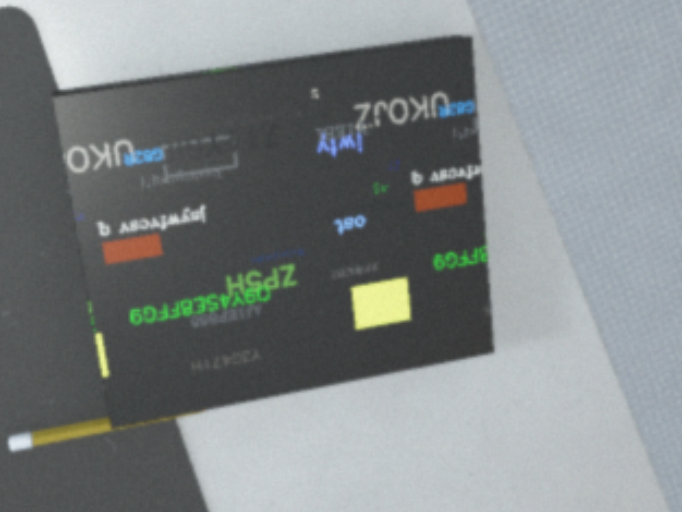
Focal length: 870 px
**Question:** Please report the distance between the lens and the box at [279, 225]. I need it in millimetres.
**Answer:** 396 mm.

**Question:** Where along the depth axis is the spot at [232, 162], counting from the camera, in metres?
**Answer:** 0.382 m.

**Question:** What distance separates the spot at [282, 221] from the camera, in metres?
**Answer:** 0.396 m.

